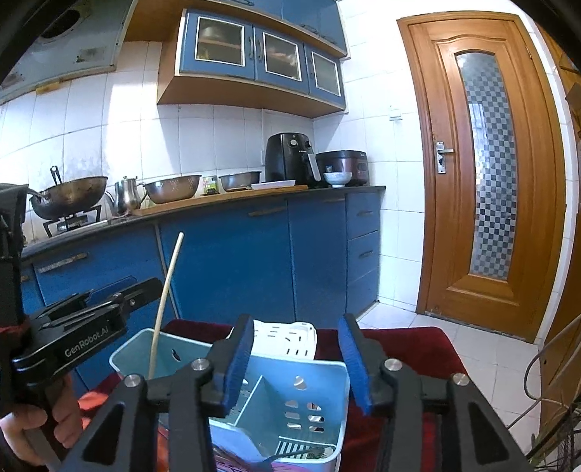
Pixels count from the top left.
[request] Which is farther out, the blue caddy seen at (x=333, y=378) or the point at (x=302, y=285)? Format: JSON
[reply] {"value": "point at (x=302, y=285)"}
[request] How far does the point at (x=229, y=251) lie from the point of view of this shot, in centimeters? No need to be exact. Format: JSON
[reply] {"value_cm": 73}
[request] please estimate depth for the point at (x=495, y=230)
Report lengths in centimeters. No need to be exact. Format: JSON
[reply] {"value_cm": 92}
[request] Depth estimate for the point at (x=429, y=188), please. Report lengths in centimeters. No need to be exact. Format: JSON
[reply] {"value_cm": 116}
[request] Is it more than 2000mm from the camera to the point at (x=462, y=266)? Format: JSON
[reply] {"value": false}
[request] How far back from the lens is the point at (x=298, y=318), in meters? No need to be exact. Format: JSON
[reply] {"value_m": 0.98}
